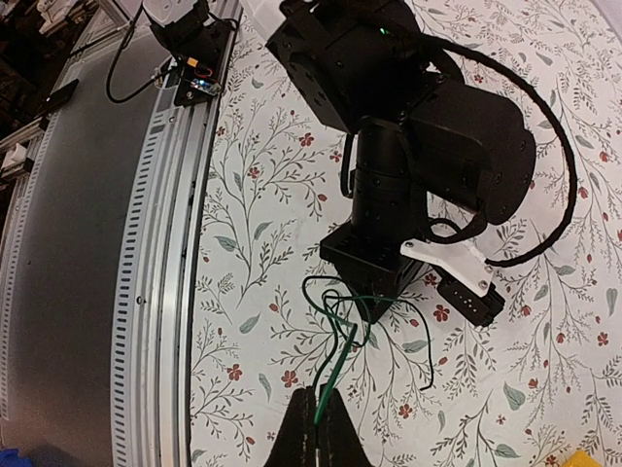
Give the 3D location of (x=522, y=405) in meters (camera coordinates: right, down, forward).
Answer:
(0.213, 0.176, 0.258)

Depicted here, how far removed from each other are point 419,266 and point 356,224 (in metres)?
0.065

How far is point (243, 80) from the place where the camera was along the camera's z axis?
461 millimetres

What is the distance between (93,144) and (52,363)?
0.390 meters

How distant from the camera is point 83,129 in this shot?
532 millimetres

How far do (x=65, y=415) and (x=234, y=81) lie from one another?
588mm

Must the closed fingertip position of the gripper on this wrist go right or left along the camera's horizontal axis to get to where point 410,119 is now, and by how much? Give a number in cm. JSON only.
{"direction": "right", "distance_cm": 5.1}

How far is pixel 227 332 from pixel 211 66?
398mm

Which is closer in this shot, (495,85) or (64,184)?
(495,85)

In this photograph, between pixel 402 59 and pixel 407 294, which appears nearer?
pixel 402 59

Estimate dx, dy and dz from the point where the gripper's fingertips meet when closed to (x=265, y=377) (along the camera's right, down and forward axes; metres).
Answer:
(-0.051, 0.101, 0.233)

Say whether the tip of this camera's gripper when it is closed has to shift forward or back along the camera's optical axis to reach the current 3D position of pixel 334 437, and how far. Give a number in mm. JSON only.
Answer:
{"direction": "back", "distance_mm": 26}

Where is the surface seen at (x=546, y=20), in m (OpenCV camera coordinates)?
(0.397, -0.357, 0.384)

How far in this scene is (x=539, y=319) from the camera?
0.919 ft

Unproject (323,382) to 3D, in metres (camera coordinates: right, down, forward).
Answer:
(0.011, 0.152, 0.312)

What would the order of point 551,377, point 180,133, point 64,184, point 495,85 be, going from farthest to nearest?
point 64,184, point 180,133, point 495,85, point 551,377

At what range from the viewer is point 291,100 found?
0.426m

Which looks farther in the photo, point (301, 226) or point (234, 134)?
point (234, 134)

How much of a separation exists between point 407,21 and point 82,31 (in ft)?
3.606

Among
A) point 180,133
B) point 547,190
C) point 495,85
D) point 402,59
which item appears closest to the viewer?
point 402,59

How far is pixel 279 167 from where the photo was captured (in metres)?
0.397

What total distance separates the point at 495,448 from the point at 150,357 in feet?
1.336

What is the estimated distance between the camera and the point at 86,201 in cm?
46.5

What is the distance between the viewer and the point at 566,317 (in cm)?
27.2

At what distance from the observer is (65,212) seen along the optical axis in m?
0.473

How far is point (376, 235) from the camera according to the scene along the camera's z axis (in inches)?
9.53

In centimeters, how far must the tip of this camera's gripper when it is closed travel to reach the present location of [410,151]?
14.2
